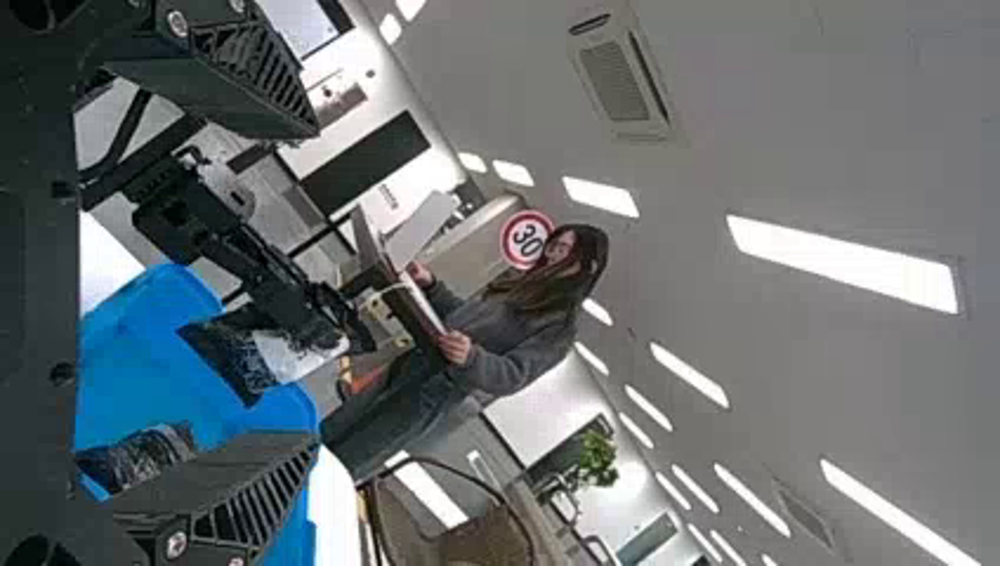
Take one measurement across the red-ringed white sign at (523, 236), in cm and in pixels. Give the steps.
Real span ~ 47.2 cm
Endpoints: (511, 262), (537, 210)
Span in the image = sqrt((537 - 511)**2 + (262 - 210)**2) = 58 px
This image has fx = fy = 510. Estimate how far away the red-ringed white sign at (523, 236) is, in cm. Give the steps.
Distance from the camera = focal length * real span / span in the image = 510 * 47.2 / 58 = 415.0 cm
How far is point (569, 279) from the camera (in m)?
1.721
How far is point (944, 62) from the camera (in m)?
1.670
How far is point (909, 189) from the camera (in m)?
2.045
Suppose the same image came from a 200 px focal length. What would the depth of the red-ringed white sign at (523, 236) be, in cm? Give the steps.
Distance from the camera = focal length * real span / span in the image = 200 * 47.2 / 58 = 162.8 cm
